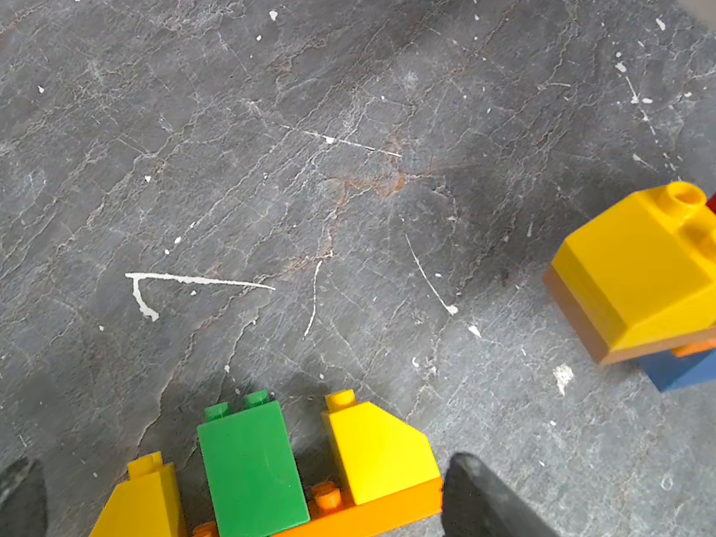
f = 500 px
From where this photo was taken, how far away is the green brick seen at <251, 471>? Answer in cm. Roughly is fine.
18 centimeters
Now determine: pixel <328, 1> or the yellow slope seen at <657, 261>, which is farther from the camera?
Pixel <328, 1>
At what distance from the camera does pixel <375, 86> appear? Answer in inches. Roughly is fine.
10 inches
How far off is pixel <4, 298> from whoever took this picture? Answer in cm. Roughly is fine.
20 centimeters
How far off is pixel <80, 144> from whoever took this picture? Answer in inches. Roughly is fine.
9 inches
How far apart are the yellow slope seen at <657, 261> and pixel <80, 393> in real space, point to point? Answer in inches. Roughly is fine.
8 inches
